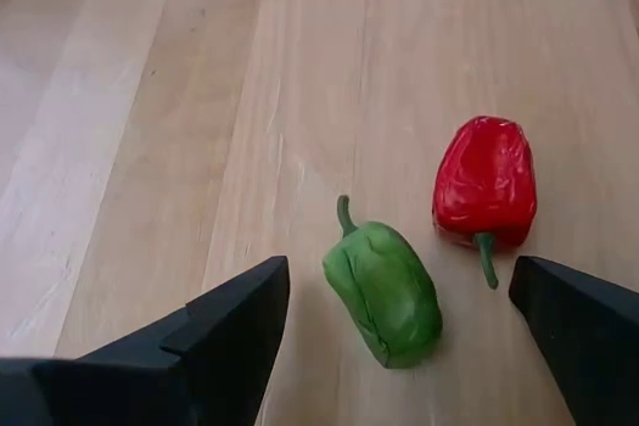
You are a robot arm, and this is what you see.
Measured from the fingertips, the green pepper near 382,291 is 2 cm away.
